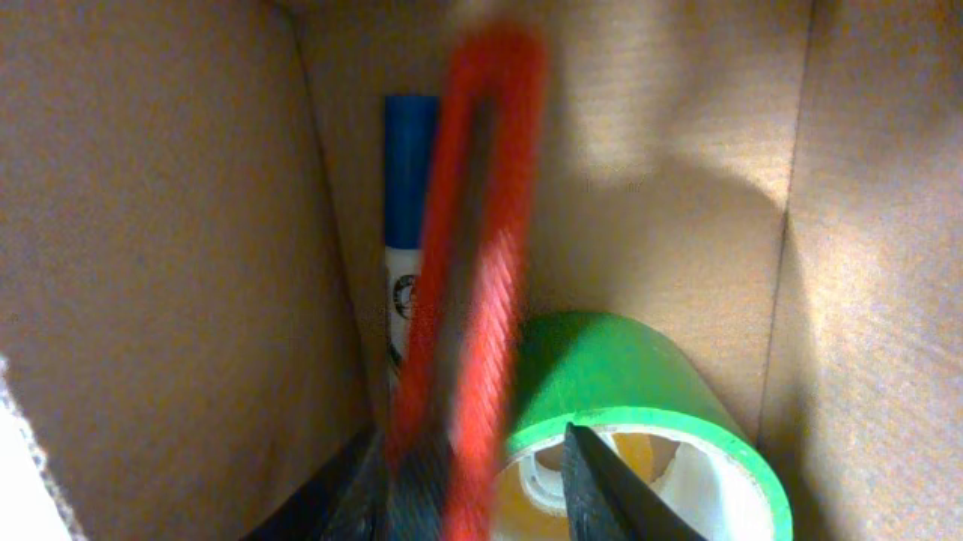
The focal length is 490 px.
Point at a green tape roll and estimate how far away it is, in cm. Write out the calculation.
Pixel: (607, 377)
Endpoints: (518, 371), (767, 465)
Apparent span = sqrt((767 - 518)^2 + (465 - 371)^2) = 266 px
Real span: about 5.9 cm
Depth = focal length * real span / apparent span = 490 * 5.9 / 266 = 10.9 cm
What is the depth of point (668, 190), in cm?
13.9
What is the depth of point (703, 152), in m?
0.136
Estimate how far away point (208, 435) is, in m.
0.074
